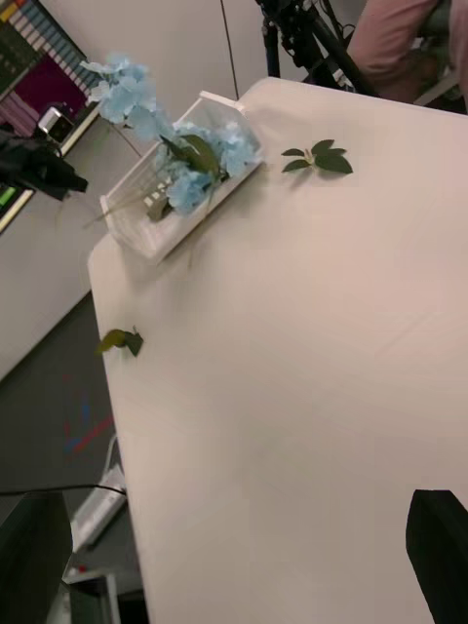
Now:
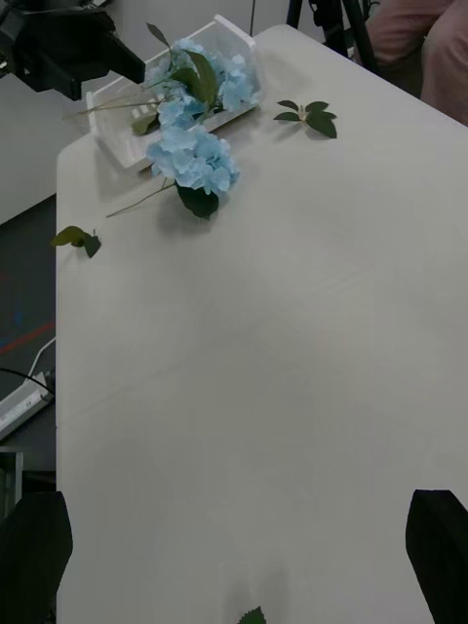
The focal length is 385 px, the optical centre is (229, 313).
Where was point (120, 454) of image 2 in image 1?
[211, 584]
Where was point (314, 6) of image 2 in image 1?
[291, 51]
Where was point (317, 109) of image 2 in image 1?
[324, 149]
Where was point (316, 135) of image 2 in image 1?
[329, 174]
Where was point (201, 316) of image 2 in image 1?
[261, 401]
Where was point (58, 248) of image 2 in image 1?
[105, 354]
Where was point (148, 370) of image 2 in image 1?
[219, 475]
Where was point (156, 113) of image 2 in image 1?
[166, 197]
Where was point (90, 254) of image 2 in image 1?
[134, 353]
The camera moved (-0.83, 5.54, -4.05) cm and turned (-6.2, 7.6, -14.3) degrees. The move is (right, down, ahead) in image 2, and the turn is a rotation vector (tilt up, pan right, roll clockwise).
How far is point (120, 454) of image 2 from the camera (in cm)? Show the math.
Same point in image 1: (211, 584)
Lens distortion: too large to triangulate
Estimated depth ≈ 47.4 cm
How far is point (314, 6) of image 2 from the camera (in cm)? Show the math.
Same point in image 1: (291, 51)
Lens distortion: too large to triangulate
Estimated depth ≈ 110.4 cm
